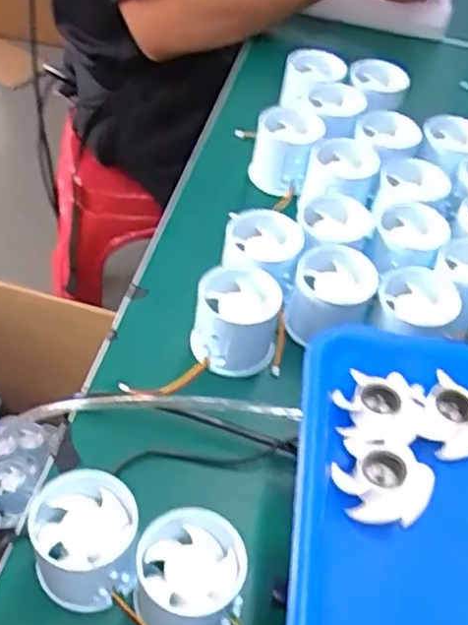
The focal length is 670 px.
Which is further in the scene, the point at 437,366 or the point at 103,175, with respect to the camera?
the point at 103,175

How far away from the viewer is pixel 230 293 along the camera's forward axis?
451 millimetres

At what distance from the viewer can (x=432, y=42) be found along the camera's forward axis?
2.730ft

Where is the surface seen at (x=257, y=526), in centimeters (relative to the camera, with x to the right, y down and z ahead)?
(1.4, 12.8, 38.9)

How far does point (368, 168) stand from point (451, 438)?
0.923ft

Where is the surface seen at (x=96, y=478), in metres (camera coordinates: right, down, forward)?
(-0.069, 0.084, 0.330)

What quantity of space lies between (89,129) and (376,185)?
2.088 feet

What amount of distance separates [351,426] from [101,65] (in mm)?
744

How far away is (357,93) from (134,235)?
0.57 meters

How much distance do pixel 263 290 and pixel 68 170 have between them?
2.326ft

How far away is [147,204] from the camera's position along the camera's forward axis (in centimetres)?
104.0

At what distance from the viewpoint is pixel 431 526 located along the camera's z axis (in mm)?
315

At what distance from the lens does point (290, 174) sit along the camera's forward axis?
57.3 centimetres

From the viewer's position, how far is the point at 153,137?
0.99m

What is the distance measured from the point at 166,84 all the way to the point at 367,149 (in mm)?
414

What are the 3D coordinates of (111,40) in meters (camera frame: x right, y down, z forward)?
(-0.152, -0.329, 0.858)

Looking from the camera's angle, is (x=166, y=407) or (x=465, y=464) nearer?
(x=465, y=464)

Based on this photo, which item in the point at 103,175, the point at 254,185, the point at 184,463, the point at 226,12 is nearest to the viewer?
the point at 184,463

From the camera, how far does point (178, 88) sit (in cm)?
88.0

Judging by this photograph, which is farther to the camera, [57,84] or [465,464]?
[57,84]

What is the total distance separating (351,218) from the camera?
19.81 inches

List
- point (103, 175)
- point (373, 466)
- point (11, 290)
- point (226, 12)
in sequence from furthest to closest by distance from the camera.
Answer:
point (103, 175), point (11, 290), point (226, 12), point (373, 466)

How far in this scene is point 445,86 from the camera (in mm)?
792
